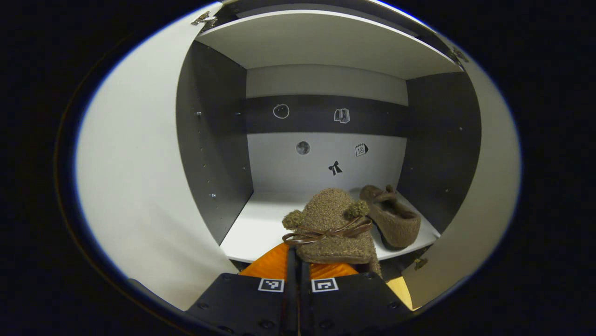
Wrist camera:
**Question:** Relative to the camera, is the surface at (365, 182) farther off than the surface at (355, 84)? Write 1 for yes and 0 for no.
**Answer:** 1

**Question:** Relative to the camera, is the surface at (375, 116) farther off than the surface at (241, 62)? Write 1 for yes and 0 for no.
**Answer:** 1

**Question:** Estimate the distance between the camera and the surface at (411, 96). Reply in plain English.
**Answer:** It's 30.2 cm away.

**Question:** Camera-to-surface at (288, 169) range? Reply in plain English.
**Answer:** Maybe 43.5 cm.

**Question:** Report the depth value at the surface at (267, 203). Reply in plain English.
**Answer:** Roughly 40.4 cm from the viewpoint.

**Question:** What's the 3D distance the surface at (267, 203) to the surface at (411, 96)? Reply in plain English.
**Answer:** Just about 57.7 cm.

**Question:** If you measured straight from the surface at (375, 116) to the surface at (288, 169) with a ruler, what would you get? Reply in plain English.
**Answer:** Just about 31.2 cm.

